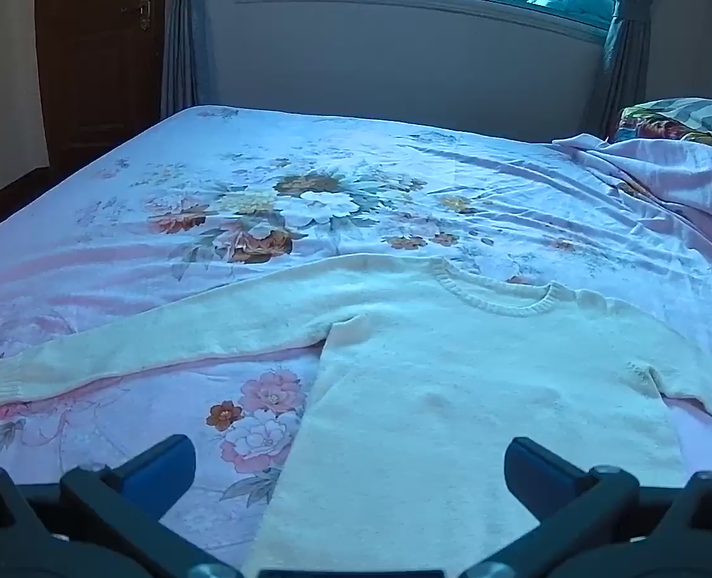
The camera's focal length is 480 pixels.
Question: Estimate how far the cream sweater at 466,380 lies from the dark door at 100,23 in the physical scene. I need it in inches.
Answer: 97.1 in

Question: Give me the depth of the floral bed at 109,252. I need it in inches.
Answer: 24.4 in

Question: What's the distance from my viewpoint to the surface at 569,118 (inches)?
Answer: 74.1 in

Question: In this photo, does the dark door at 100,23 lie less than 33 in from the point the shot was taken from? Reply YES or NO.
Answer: NO

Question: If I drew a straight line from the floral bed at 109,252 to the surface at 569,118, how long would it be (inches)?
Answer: 76.9 in

